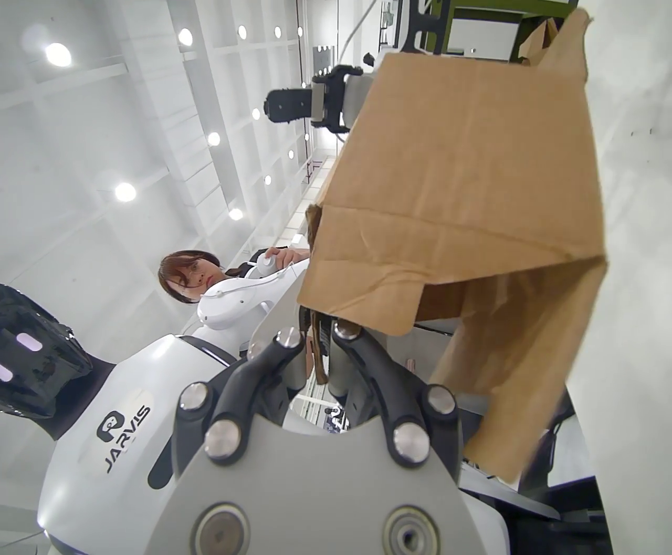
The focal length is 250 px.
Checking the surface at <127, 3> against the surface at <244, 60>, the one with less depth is the surface at <127, 3>.
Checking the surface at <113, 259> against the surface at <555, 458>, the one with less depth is the surface at <555, 458>.
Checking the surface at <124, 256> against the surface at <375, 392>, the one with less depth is the surface at <375, 392>.
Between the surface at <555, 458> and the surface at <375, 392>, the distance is 0.8 meters.
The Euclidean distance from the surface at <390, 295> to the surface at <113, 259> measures 4.4 meters.
